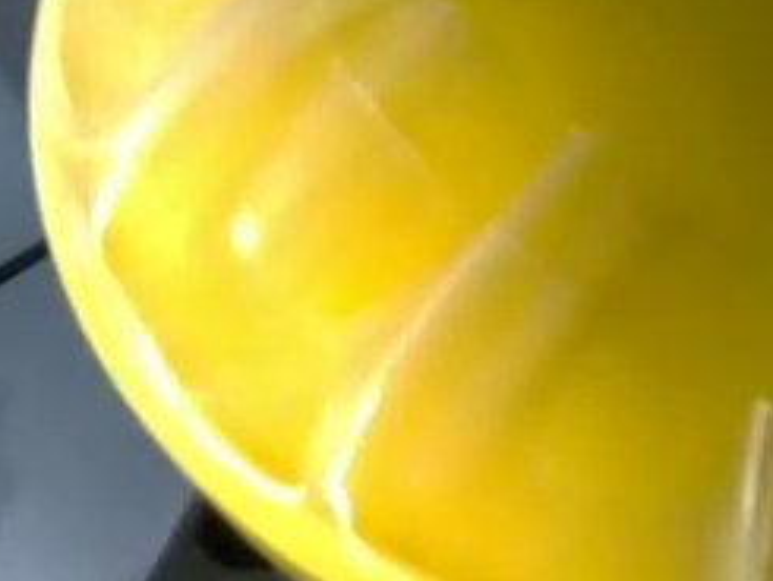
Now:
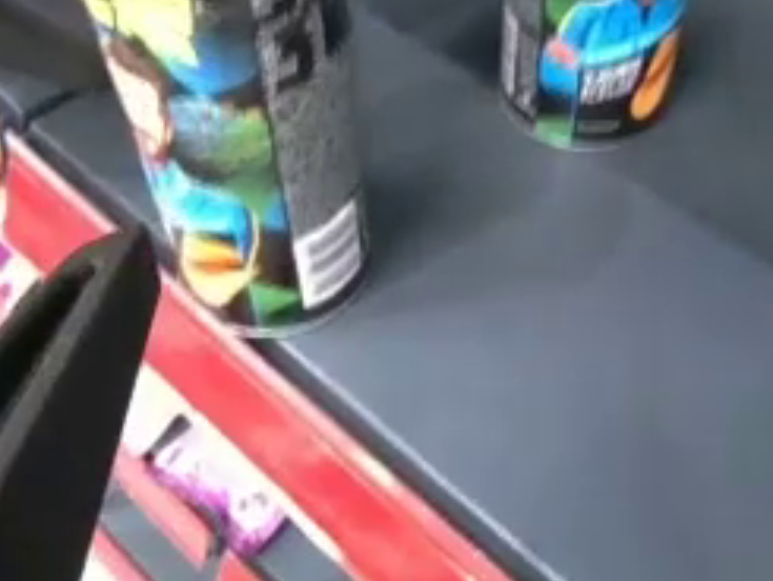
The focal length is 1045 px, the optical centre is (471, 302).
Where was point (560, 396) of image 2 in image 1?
out of view
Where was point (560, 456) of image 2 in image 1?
out of view
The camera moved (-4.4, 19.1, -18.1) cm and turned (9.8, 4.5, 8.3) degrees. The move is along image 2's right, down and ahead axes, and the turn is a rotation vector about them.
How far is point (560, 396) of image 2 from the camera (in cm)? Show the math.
Same point in image 1: out of view, so can't triangulate
Depth by eye ≈ 32.9 cm
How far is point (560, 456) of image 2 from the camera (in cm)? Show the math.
Same point in image 1: out of view, so can't triangulate
Depth by eye ≈ 31.7 cm
